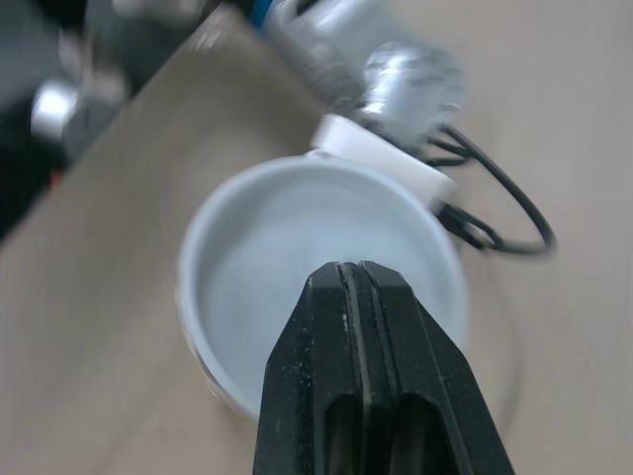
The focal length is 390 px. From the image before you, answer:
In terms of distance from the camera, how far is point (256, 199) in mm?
105

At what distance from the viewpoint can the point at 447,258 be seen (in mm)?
106

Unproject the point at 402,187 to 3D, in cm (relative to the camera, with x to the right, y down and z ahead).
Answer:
(2.4, -1.4, 11.0)

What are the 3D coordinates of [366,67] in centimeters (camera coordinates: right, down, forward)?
(2.7, -9.1, 20.8)

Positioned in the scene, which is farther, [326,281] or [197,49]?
[197,49]

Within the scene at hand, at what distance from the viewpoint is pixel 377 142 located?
0.168 m

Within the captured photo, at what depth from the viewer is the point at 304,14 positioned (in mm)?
208

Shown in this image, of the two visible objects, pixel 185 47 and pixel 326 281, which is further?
pixel 185 47

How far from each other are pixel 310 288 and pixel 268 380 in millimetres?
20

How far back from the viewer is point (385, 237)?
0.111 m

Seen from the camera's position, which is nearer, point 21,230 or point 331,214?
point 331,214

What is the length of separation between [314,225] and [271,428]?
0.065 m

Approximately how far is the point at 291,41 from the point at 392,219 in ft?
0.500

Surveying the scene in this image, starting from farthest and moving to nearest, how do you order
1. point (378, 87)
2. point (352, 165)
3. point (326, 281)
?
point (378, 87)
point (352, 165)
point (326, 281)

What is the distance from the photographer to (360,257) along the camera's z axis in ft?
0.362

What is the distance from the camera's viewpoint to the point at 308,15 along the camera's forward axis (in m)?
0.207

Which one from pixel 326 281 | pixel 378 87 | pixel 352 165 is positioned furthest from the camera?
pixel 378 87

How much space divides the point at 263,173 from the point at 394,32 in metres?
0.155

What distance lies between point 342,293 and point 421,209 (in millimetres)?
47

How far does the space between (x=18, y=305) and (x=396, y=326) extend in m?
0.206

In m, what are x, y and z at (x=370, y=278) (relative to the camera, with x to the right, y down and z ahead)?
(0.011, 0.008, 0.077)

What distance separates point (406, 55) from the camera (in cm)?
20.5

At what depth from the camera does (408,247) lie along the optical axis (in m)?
0.109
